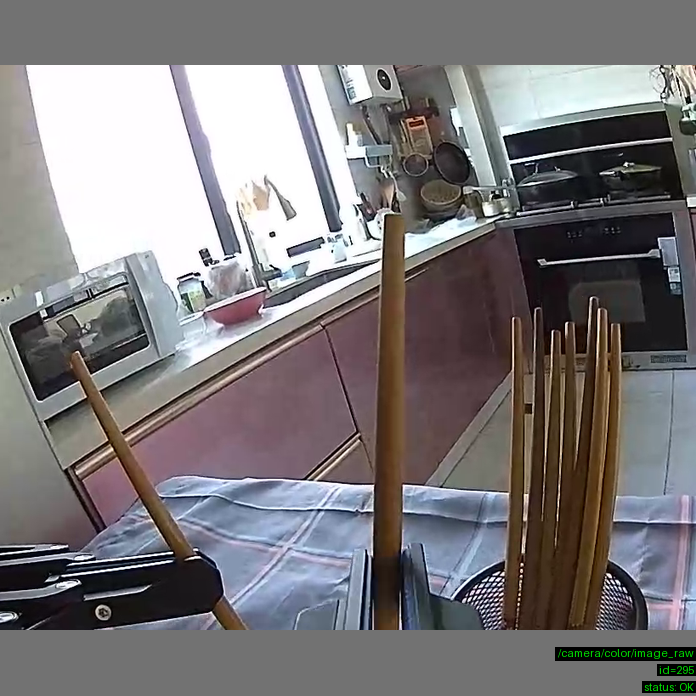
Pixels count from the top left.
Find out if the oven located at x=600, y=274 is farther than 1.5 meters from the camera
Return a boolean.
true
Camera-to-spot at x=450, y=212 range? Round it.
2.8 meters
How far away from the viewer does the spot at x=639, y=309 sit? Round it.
2.1 meters
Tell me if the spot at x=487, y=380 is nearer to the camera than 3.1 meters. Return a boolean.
true
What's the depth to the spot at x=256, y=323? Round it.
1.3 meters
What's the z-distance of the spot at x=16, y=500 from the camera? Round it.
0.6 meters
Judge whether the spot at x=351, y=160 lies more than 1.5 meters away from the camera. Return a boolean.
true
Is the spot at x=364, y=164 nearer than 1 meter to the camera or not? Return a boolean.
false
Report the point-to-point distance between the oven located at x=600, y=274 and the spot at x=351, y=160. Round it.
1.3 meters
